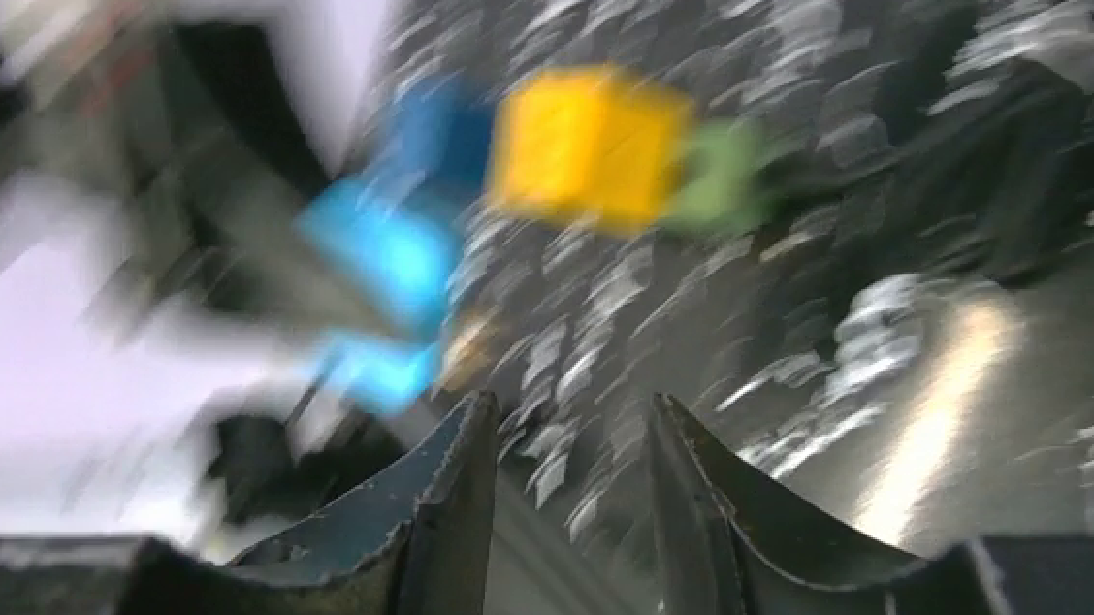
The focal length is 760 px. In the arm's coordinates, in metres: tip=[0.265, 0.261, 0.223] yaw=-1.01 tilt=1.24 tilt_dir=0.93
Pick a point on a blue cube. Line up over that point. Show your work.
Blue cube: at (441, 130)
Going straight down, the gripper lands at: (975, 440)
Error right in the picture: about -0.241 m
Error up in the picture: about 0.184 m
Picture right, in the arm's axes = (cos(yaw), sin(yaw)) = (cos(-1.01), sin(-1.01)) = (0.532, -0.847)
Picture up, in the arm's axes = (-sin(yaw), cos(yaw)) = (0.847, 0.532)
Move = error right * picture right + error up * picture up = -0.241 * (0.532, -0.847) + 0.184 * (0.847, 0.532) = (0.028, 0.302) m
New position = tip + move = (0.265, 0.261) + (0.028, 0.302) = (0.293, 0.563) m
Distance to move = sqrt(0.028^2 + 0.302^2) = 0.303 m
Lined up already (within 0.02 m)? 0.303 >= 0.02, so no
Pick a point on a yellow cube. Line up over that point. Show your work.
Yellow cube: at (586, 138)
Going straight down, the gripper lands at: (975, 440)
Error right in the picture: about -0.120 m
Error up in the picture: about 0.138 m
Picture right, in the arm's axes = (cos(yaw), sin(yaw)) = (cos(-1.01), sin(-1.01)) = (0.532, -0.847)
Picture up, in the arm's axes = (-sin(yaw), cos(yaw)) = (0.847, 0.532)
Move = error right * picture right + error up * picture up = -0.120 * (0.532, -0.847) + 0.138 * (0.847, 0.532) = (0.053, 0.175) m
New position = tip + move = (0.265, 0.261) + (0.053, 0.175) = (0.318, 0.436) m
Distance to move = sqrt(0.053^2 + 0.175^2) = 0.183 m
Lined up already (within 0.02 m)? 0.183 >= 0.02, so no
